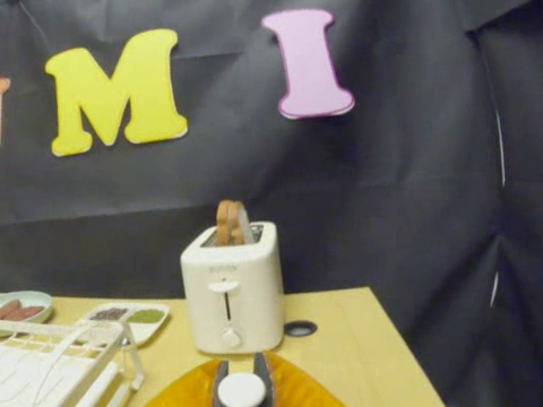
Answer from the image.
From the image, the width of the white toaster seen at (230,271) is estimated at 13 cm.
